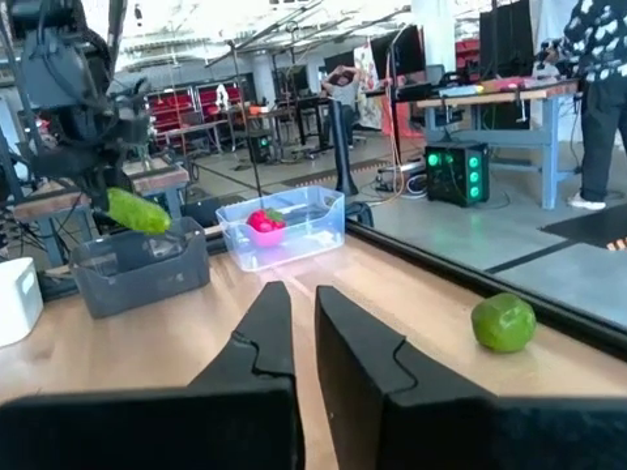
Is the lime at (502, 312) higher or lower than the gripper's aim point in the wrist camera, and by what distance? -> down 0.141 m
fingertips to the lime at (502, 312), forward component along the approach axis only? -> 0.229 m
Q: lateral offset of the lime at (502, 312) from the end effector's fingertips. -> right 0.196 m
